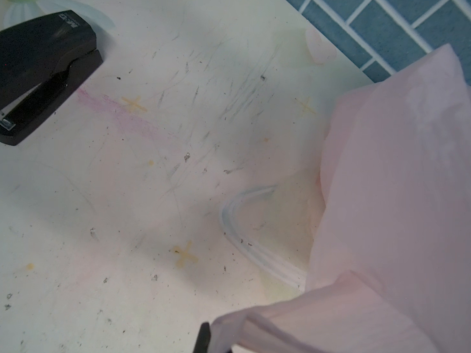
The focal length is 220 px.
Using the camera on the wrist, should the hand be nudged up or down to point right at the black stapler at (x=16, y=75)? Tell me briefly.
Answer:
Up, as the camera sees it.
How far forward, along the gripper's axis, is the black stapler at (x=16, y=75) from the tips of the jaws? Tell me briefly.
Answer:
About 98 mm.
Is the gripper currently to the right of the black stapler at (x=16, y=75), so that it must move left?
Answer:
Yes.
